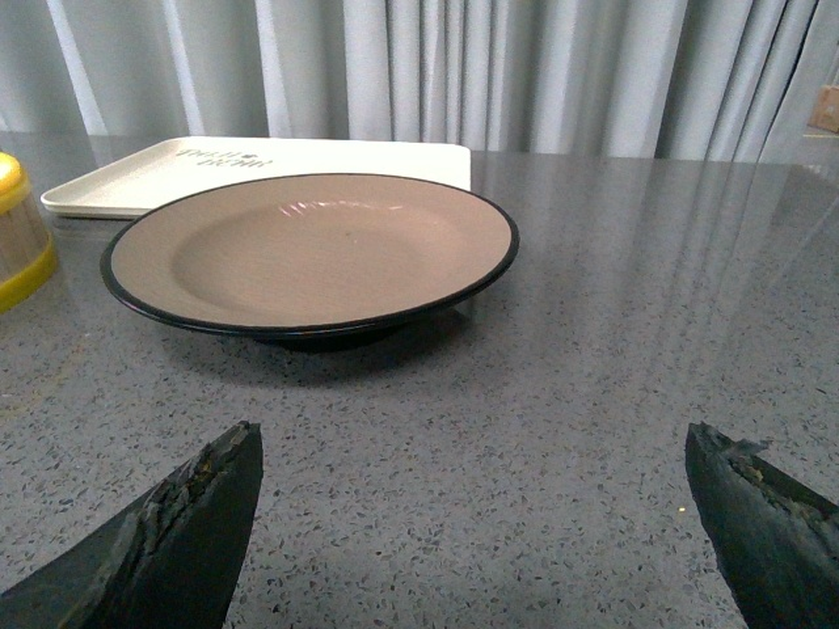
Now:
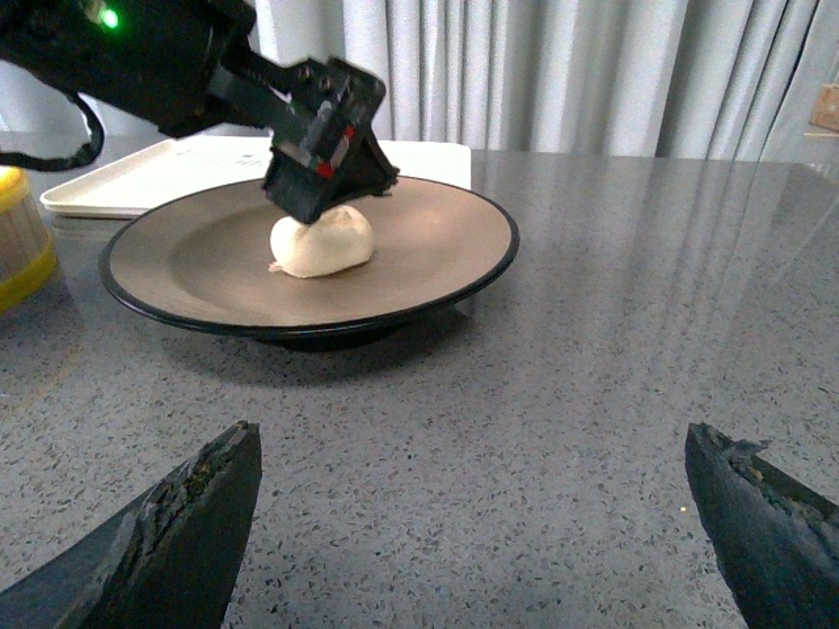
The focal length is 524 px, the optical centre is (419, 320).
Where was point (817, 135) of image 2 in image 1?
[815, 136]
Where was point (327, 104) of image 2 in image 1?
moved
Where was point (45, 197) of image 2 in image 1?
[45, 197]
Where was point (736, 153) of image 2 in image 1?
[734, 155]
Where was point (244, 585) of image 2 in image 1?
[246, 584]
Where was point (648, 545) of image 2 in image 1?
[647, 545]
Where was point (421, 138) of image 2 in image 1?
[421, 139]
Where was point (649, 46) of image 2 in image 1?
[648, 48]
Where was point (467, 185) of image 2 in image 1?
[466, 186]
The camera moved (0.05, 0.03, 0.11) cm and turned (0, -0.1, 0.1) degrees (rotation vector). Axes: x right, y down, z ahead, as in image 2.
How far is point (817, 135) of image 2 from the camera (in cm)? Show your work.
Same point in image 1: (815, 136)
Lens distortion: small
Corrected for the turn = (815, 136) rotated by (0, 0.1, -0.1) degrees = (816, 135)
Parallax in x = 816 - 817 = -1 px, too small to triangulate
Depth ≈ 63.9 cm
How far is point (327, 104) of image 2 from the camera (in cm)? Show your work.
Same point in image 1: it moved, so can't triangulate
Depth ≈ 22.1 cm
